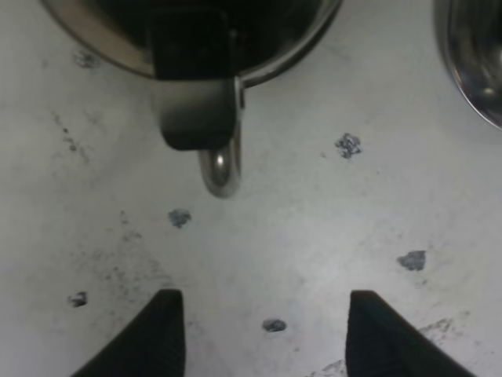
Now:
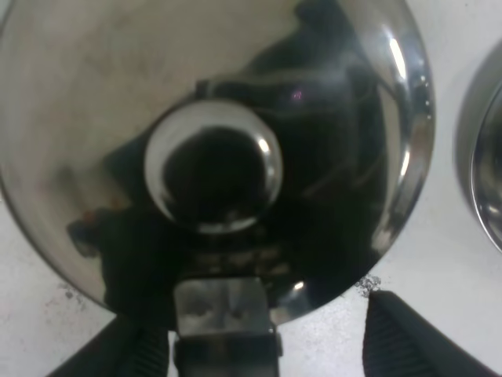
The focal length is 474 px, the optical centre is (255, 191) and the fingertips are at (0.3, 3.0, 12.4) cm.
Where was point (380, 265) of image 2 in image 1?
[355, 114]
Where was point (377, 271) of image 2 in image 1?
[355, 128]
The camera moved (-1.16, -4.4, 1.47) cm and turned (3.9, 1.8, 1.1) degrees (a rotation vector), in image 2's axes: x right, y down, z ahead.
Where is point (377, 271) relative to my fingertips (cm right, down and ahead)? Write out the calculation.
In image 1: (355, 128)
Lens distortion: small
Corrected for the turn = (355, 128) rotated by (-3.9, -1.8, -1.1) degrees = (338, 159)
Shift in y = 159 - 271 = -112 px
Pixels from centre = 159 - 191 = -32 px
Depth = (focal length * move down - pixels from centre * move ahead) / shift = (474 * (-4.4) - (-32) * 1.47) / (-112) = (-2085.6 - (-47.04)) / (-112) = -2038.56 / (-112) = 18.2 cm
Right of the camera = (x - centre x) * depth / focal length = (377 - 255) * 18.2 / 474 = 4.7 cm
Down from the camera = (y - centre y) * depth / focal length = (271 - 191) * 18.2 / 474 = 3.1 cm
From the fingertips = (right, down, depth) - fingertips = (4.7, 3.1, 18.2) - (0.3, 3.0, 12.4) = (4.4, 0.1, 5.8) cm
Between the fingers? no
